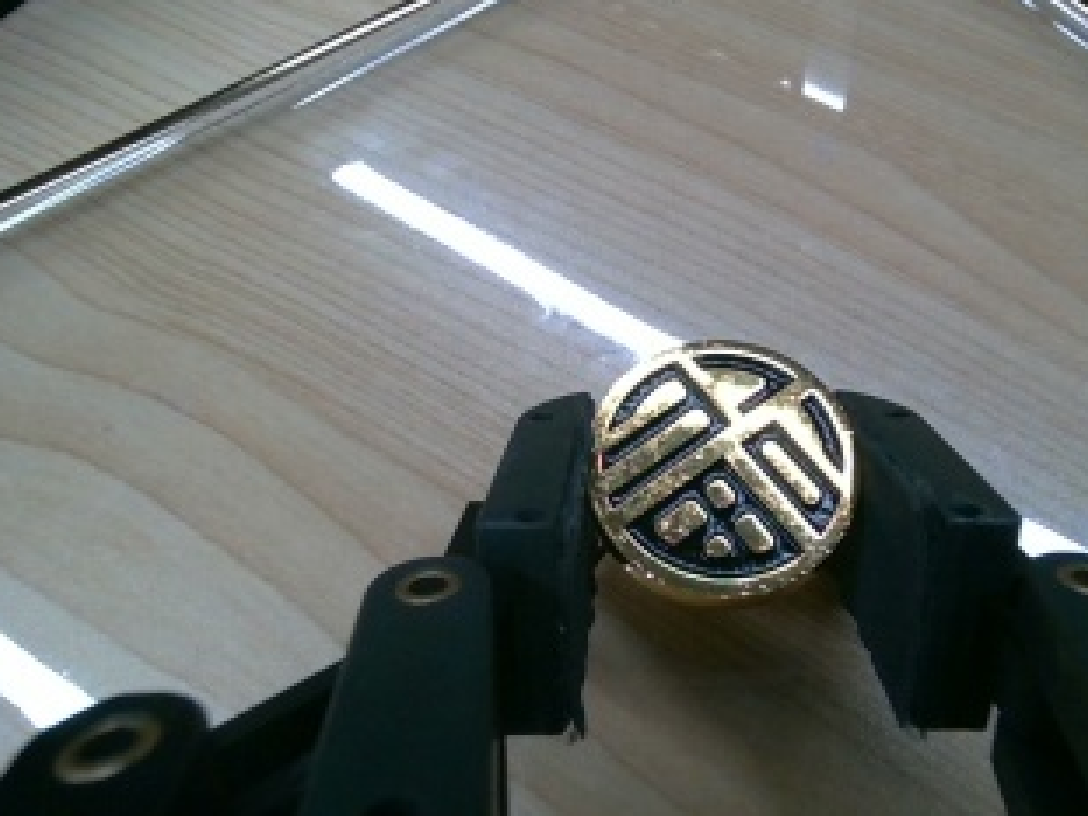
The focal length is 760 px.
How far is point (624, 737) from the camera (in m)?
0.105
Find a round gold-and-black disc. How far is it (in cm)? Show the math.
Position in the image: (722, 471)
Edges: (592, 471), (851, 471)
Apparent span = 851 − 592 = 259 px
True span ≈ 2.8 cm
Distance from the camera = focal length × true span / apparent span = 760 × 2.8 / 259 = 8.2 cm
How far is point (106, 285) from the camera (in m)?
0.141
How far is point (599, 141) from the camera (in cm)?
15.1
